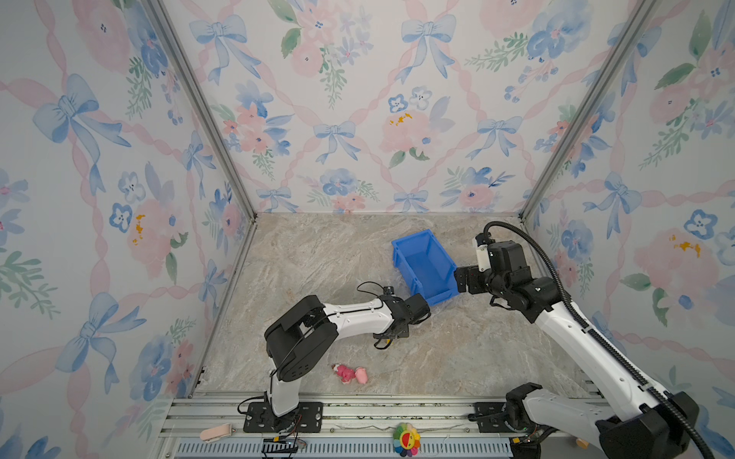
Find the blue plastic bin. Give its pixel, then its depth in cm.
(420, 259), 107.5 cm
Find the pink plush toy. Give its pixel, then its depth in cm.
(346, 374), 79.3 cm
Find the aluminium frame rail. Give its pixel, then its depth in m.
(449, 420), 0.768 m
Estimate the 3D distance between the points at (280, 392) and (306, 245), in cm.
63.4
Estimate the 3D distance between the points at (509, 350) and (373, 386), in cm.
42.6
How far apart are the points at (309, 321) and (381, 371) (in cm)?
40.1
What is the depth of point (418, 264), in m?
1.066
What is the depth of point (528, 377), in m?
0.824
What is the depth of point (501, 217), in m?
1.215
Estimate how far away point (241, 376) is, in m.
0.826
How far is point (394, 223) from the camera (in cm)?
119.9
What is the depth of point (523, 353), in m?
0.864
